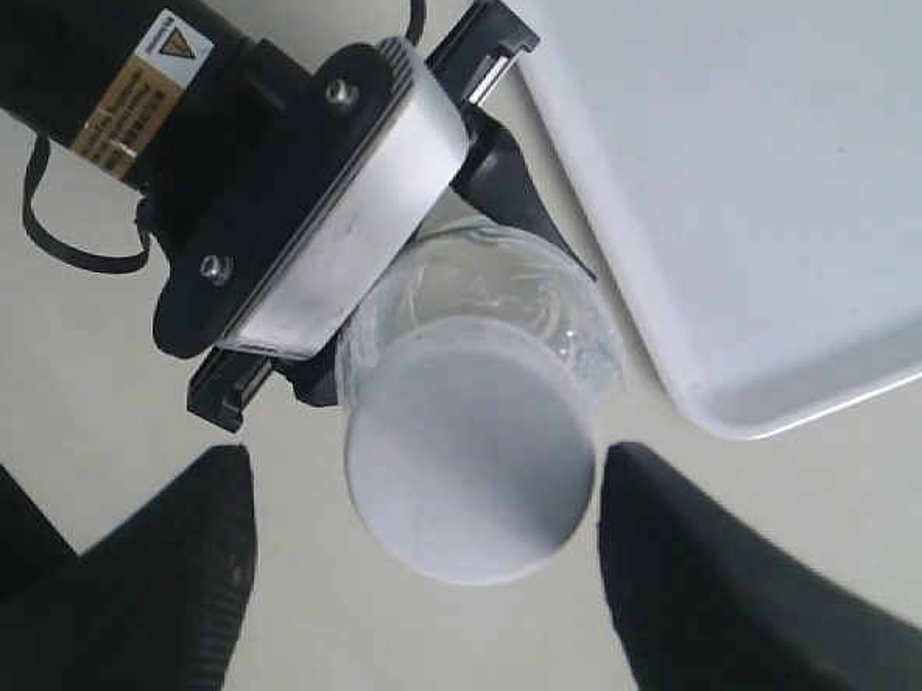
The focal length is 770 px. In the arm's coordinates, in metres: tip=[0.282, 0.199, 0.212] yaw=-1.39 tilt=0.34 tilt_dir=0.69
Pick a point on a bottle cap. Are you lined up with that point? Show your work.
Bottle cap: pixel (469, 456)
Going straight down, the gripper lands at: (431, 503)
Offset right in the picture ≈ 0.006 m
Offset up in the picture ≈ 0.008 m
Picture right, in the arm's axes = (cos(yaw), sin(yaw)) = (cos(-1.39), sin(-1.39)) = (0.180, -0.984)
Picture up, in the arm's axes = (-sin(yaw), cos(yaw)) = (0.984, 0.180)
Move = offset right × picture right + offset up × picture up = 0.006 × (0.180, -0.984) + 0.008 × (0.984, 0.180) = (0.009, -0.004) m
Target = tip + move = (0.282, 0.199) + (0.009, -0.004) = (0.291, 0.195) m
Distance to move = √(0.009² + (-0.004)²) = 0.010 m
Lined up (within 0.02 m)? 0.010 < 0.02, so yes
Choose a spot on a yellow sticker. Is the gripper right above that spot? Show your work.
Yellow sticker: pixel (151, 77)
Going straight down, the gripper lands at: (431, 503)
Offset right in the picture ≈ -0.084 m
Offset up in the picture ≈ 0.081 m
Picture right, in the arm's axes = (cos(yaw), sin(yaw)) = (cos(-1.39), sin(-1.39)) = (0.180, -0.984)
Picture up, in the arm's axes = (-sin(yaw), cos(yaw)) = (0.984, 0.180)
Move = offset right × picture right + offset up × picture up = -0.084 × (0.180, -0.984) + 0.081 × (0.984, 0.180) = (0.065, 0.097) m
Target = tip + move = (0.282, 0.199) + (0.065, 0.097) = (0.347, 0.296) m
Distance to move = √(0.065² + 0.097²) = 0.117 m
Lined up (within 0.02 m)? 0.117 ≥ 0.02, so no
